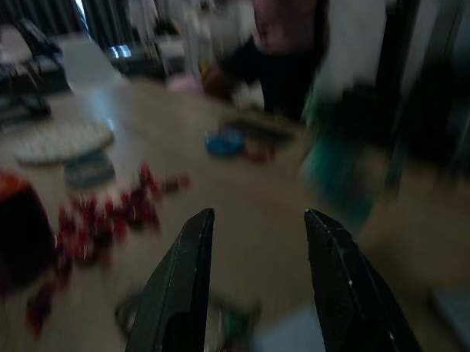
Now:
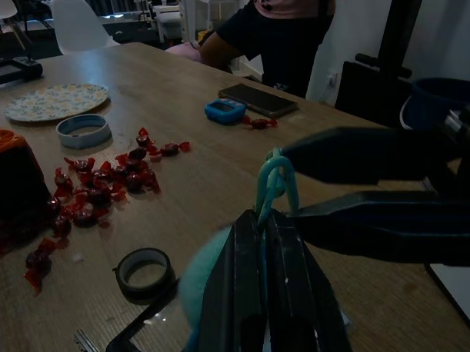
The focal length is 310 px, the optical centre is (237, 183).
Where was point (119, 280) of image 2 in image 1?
[118, 320]
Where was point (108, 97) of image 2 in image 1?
[113, 135]
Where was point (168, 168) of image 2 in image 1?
[168, 203]
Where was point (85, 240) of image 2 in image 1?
[86, 280]
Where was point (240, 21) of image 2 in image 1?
[239, 56]
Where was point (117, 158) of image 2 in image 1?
[119, 195]
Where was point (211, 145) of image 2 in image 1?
[211, 179]
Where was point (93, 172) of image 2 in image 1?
[96, 210]
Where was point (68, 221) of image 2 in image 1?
[70, 262]
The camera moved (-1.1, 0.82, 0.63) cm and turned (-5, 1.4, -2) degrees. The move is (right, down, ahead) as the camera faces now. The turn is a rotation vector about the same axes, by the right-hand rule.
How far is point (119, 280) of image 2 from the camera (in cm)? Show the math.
Same point in image 1: (118, 320)
Lens distortion: small
Without the rotation = (118, 320) rotated by (5, -1.4, 2) degrees = (109, 286)
Parallax in x = 109 - 119 = -10 px
Pixels from centre = 109 - 237 = -128 px
Depth = (focal length * move right - pixels from centre * move ahead) / parallax = (310 * (-1.1) - (-128) * 0.63) / (-10) = (-341 - (-80.64)) / (-10) = -260.36 / (-10) = 26.0 cm
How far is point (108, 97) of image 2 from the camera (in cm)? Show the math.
Same point in image 1: (113, 135)
Lens distortion: small
Without the rotation = (113, 135) rotated by (5, -1.4, 2) degrees = (104, 102)
Parallax in y = 102 - 97 = 5 px, too small to triangulate
Depth by eye: about 63.3 cm
